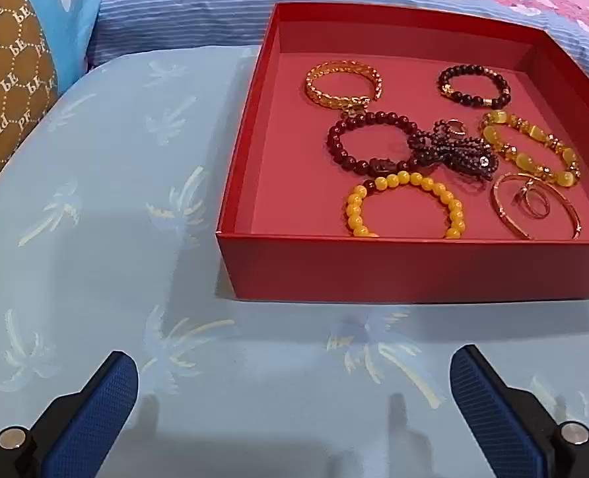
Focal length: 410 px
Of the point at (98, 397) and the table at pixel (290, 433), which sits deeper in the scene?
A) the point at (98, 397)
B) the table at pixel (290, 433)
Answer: B)
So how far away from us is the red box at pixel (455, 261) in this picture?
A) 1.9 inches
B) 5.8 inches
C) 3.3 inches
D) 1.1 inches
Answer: B)
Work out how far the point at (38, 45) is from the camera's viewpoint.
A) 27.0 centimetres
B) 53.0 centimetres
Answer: A)
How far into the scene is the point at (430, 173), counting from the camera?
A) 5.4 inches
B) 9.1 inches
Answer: B)
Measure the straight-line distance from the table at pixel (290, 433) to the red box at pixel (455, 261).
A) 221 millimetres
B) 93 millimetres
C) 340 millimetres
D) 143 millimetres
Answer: B)
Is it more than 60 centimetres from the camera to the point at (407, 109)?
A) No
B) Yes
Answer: A)
